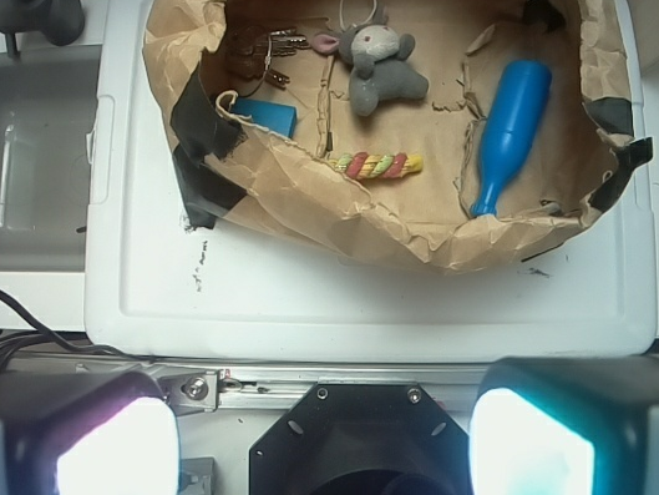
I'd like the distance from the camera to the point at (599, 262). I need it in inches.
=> about 11.5 in
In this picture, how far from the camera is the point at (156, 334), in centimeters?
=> about 28.2 cm
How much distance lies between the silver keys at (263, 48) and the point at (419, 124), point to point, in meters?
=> about 0.128 m
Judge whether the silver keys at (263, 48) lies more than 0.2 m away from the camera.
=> yep
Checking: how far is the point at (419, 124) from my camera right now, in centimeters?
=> about 30.2 cm
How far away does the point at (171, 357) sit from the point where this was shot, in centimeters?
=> about 28.5 cm
